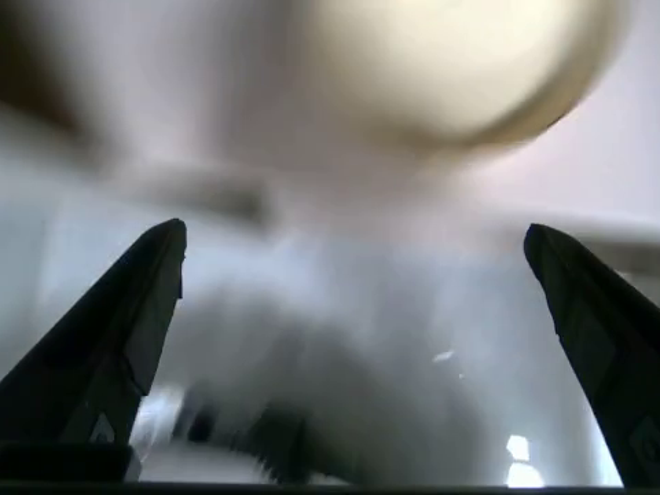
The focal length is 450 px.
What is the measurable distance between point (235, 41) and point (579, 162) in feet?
0.616

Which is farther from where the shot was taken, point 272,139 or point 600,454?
point 600,454

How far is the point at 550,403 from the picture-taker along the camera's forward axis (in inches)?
22.38

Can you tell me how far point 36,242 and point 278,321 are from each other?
1.373 ft

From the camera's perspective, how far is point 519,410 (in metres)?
0.575

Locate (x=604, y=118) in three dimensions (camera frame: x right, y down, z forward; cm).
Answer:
(12.8, -6.0, 21.1)

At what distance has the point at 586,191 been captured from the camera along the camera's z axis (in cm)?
21.6

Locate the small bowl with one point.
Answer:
[465, 55]

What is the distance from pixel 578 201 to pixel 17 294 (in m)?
0.780

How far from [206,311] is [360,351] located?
9.19 inches

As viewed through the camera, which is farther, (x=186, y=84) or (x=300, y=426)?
(x=300, y=426)

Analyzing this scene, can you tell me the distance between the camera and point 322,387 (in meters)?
0.629

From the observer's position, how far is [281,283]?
64.8 centimetres

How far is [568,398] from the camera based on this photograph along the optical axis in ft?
1.856

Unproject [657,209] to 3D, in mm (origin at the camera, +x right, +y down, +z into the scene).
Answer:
(148, -17, 205)

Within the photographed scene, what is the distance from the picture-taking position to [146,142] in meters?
0.257

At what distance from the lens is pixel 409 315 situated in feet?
2.004
